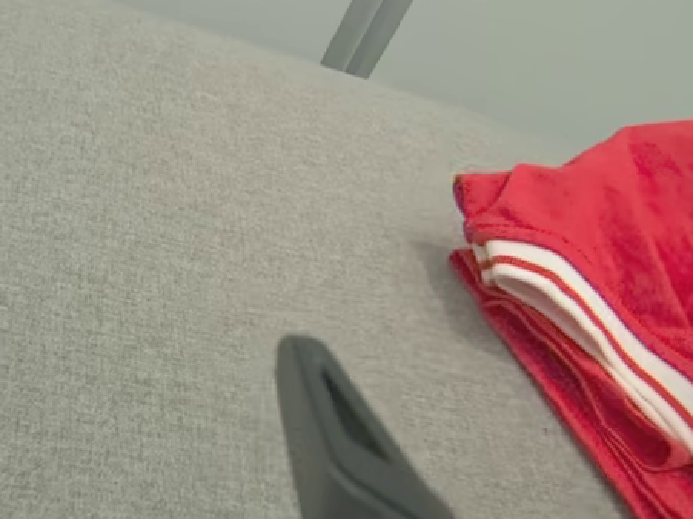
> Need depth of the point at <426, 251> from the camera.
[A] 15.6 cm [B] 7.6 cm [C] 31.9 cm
C
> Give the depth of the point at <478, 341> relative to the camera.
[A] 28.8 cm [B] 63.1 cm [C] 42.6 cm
A
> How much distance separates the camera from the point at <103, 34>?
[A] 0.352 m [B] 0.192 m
A
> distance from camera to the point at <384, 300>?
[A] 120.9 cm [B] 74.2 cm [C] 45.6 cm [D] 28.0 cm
D
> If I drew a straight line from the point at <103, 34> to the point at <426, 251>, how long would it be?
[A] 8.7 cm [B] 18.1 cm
B
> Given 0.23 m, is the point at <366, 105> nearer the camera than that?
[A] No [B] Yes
A
